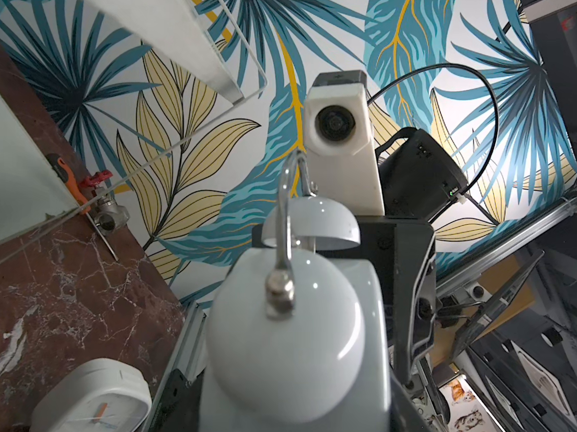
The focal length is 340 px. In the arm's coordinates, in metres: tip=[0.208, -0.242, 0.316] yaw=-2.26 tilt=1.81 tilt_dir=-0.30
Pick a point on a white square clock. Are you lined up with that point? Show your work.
White square clock: at (95, 408)
Going straight down, the gripper lands: below the picture
Offset right in the picture ≈ 0.018 m
Offset up in the picture ≈ 0.235 m
Picture right, in the arm's axes = (cos(yaw), sin(yaw)) = (cos(-2.26), sin(-2.26)) = (-0.636, -0.772)
Picture up, in the arm's axes = (-sin(yaw), cos(yaw)) = (0.772, -0.636)
Move = offset right · picture right + offset up · picture up = 0.018 · (-0.636, -0.772) + 0.235 · (0.772, -0.636) = (0.170, -0.163) m
Goal = tip + move = (0.208, -0.242) + (0.170, -0.163) = (0.378, -0.405) m
Distance to move = √(0.170² + (-0.163)²) = 0.236 m
Lined up (within 0.02 m)? 0.236 ≥ 0.02, so no
